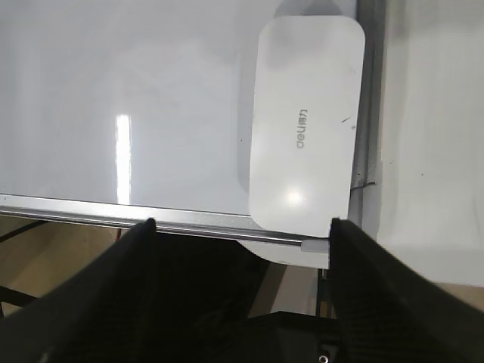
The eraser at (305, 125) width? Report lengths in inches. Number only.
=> 2.4
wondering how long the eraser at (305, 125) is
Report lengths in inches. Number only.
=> 5.3
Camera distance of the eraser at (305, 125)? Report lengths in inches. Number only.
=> 8.7
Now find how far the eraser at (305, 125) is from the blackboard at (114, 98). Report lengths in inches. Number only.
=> 6.2
